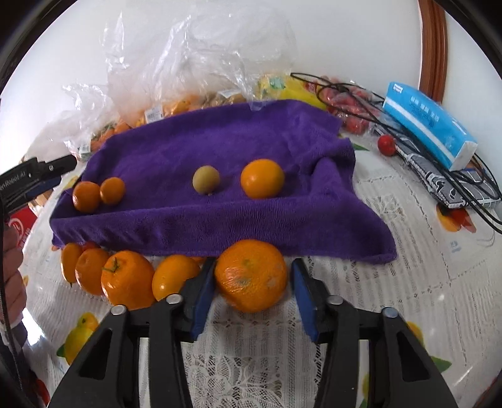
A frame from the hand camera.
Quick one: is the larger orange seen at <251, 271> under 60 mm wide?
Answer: Yes
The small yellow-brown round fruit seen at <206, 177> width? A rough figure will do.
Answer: 26 mm wide.
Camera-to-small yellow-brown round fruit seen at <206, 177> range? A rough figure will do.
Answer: Around 166 mm.
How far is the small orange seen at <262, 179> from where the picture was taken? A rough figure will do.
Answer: 144 mm, roughly.
